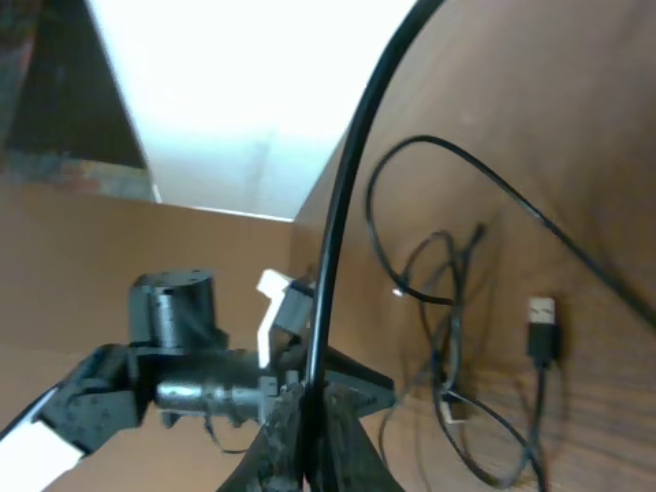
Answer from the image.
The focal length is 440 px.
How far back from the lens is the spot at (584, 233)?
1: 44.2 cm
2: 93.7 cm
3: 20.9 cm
3
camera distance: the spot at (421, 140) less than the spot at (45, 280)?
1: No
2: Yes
2
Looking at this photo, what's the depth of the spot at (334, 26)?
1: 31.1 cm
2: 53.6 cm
2
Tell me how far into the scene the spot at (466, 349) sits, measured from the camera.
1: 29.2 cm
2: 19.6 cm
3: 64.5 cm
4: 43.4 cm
1
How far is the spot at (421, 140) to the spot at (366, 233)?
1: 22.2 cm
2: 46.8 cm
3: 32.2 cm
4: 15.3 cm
4
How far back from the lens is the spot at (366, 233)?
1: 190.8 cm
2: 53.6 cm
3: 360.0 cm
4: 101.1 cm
2
